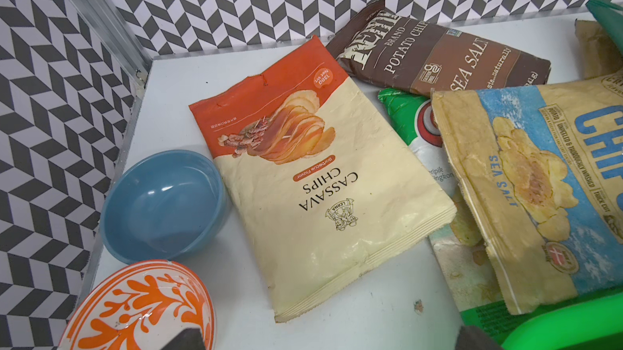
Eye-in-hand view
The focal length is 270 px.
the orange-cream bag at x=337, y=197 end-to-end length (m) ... 0.252
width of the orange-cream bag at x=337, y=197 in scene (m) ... 0.174
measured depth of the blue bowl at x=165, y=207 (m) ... 0.301
